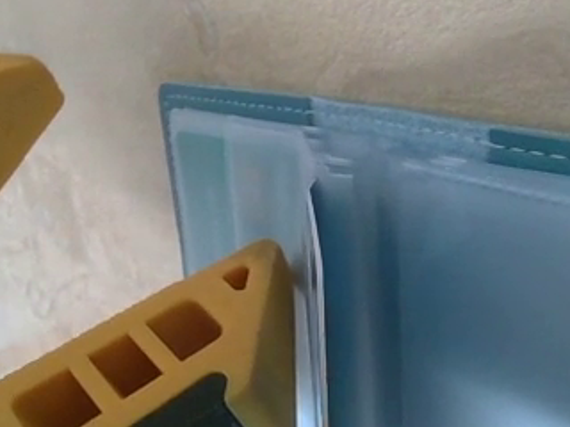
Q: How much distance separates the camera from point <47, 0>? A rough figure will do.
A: 23cm
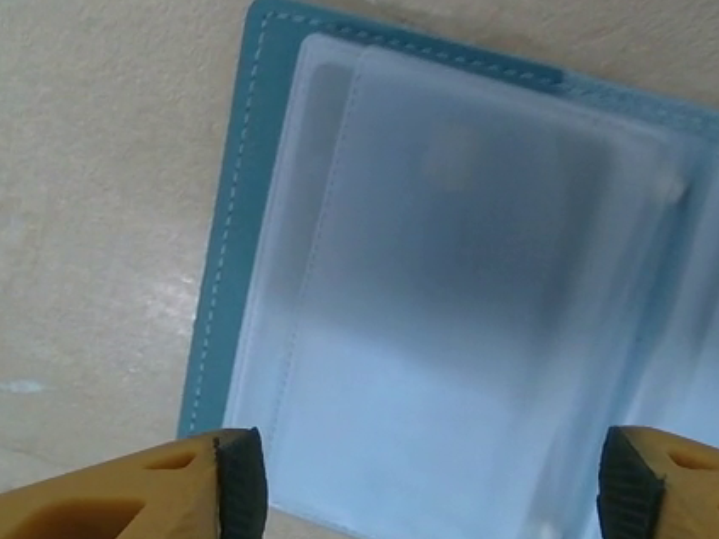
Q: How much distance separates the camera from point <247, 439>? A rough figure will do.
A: 9cm
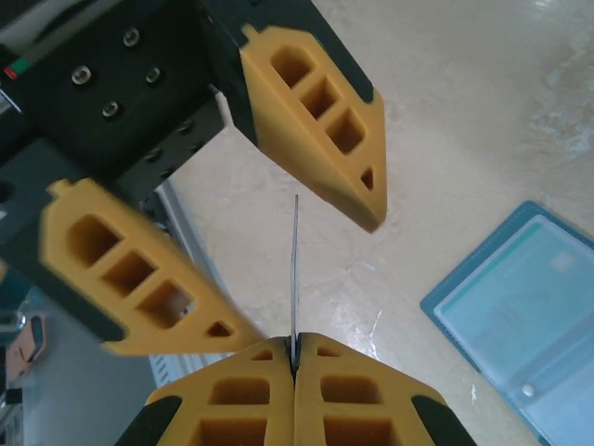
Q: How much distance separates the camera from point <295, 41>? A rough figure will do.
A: 10cm
